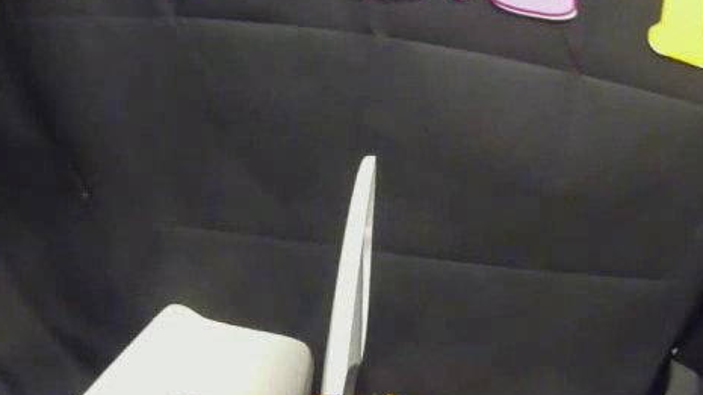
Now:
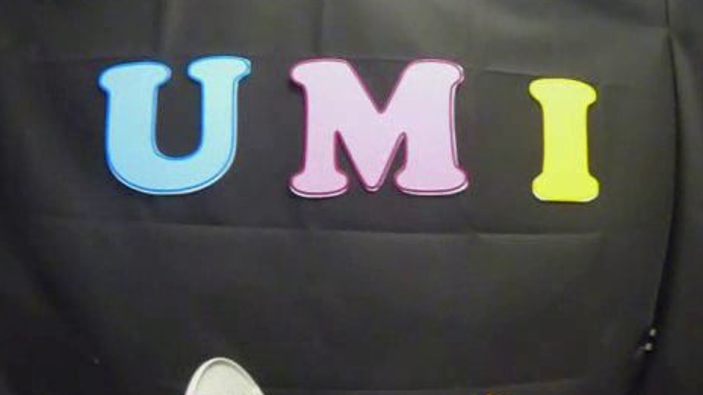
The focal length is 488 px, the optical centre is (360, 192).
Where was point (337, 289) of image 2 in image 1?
[400, 119]
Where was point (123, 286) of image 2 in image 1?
[129, 102]
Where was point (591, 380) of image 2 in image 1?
[672, 286]
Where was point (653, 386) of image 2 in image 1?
out of view
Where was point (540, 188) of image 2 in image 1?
[656, 38]
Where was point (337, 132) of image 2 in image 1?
out of view
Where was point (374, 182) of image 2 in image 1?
out of view
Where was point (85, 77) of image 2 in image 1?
out of view
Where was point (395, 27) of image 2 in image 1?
out of view
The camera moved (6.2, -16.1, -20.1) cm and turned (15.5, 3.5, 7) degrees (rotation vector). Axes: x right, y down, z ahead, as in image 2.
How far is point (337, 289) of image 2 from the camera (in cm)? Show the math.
In image 1: (400, 119)
Lens distortion: too large to triangulate
Estimated depth ≈ 101.7 cm
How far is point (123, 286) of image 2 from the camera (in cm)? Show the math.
In image 1: (129, 102)
Lens distortion: too large to triangulate
Estimated depth ≈ 99.2 cm
